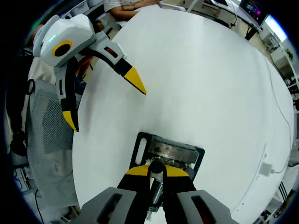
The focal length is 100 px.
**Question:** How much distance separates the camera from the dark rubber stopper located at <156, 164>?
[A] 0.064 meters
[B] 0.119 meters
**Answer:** [B] 0.119 meters

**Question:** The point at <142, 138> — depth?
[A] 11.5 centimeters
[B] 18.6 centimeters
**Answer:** [B] 18.6 centimeters

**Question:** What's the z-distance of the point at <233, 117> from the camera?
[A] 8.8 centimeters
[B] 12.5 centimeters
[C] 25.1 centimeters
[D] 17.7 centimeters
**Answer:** [D] 17.7 centimeters

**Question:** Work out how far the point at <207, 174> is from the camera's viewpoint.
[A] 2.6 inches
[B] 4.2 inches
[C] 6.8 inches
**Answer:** [C] 6.8 inches

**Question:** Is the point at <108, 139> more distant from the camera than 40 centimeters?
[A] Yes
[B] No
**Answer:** [B] No

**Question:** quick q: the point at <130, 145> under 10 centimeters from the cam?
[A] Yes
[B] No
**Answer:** [B] No

